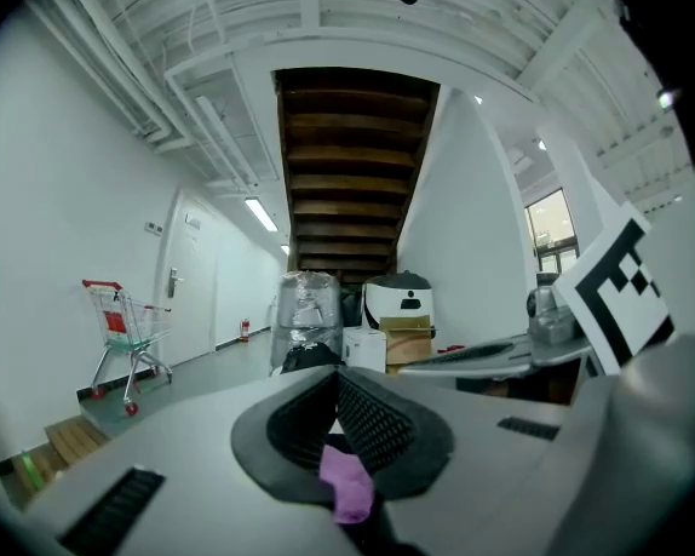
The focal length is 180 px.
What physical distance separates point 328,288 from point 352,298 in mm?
694

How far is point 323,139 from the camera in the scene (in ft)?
4.450

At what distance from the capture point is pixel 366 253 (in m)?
2.281

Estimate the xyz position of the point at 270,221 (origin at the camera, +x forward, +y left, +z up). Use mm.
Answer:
(2988, 1352, 1012)

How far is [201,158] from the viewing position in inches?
62.08

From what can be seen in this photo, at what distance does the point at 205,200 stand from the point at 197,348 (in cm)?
203.6

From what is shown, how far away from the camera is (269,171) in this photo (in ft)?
6.864

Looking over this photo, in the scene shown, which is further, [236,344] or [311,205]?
[236,344]

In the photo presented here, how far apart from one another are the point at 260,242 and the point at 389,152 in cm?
357.4

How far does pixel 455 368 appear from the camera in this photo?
105 millimetres

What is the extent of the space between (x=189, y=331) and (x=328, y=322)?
1.927 metres

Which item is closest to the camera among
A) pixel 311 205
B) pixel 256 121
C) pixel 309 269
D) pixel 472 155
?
pixel 472 155

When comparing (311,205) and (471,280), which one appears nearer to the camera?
(471,280)

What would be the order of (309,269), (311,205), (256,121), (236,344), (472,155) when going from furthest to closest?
(236,344), (309,269), (311,205), (256,121), (472,155)

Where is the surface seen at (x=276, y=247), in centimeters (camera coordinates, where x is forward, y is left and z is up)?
(406.5, 165.6, 71.4)

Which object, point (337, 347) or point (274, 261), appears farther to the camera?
point (274, 261)

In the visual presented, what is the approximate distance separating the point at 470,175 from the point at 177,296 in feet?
9.876

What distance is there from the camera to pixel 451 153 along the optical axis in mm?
1209

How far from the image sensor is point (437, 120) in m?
1.296

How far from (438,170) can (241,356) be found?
3.278m

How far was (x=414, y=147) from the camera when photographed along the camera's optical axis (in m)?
1.412

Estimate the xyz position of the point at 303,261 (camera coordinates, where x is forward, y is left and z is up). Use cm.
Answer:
(239.6, 59.2, 22.9)

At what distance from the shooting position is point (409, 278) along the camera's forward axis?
1.383 metres
